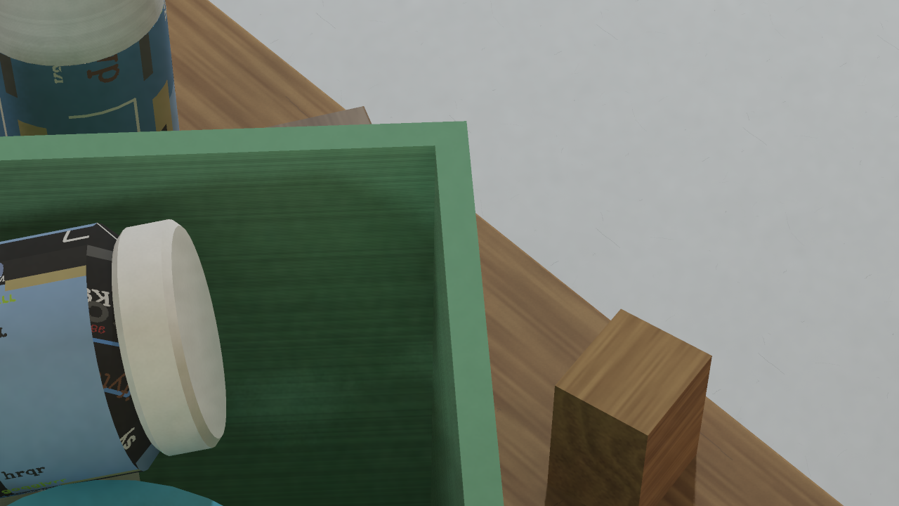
depth margin the block @ [627, 415] over the jar @ [104, 355]	0.153 metres
depth margin pixel [798, 322] over pixel [89, 34]	1.191 metres
depth margin pixel [304, 360] over pixel [154, 412]	0.120 metres
